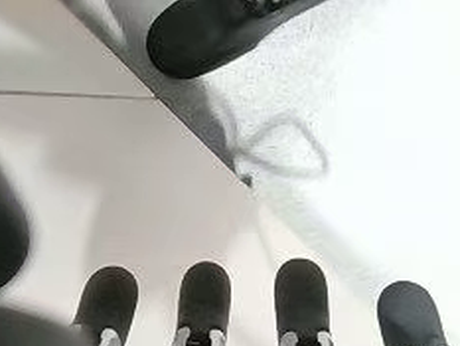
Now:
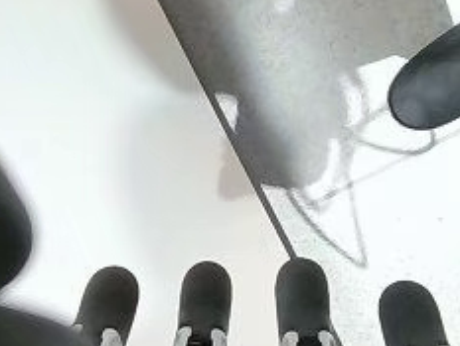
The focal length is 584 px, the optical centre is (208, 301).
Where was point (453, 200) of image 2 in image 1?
out of view
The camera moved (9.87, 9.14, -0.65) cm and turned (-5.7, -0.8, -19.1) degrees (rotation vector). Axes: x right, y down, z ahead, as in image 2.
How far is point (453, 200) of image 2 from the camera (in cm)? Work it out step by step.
Match in image 1: out of view, so can't triangulate
Estimated depth ≈ 53.5 cm
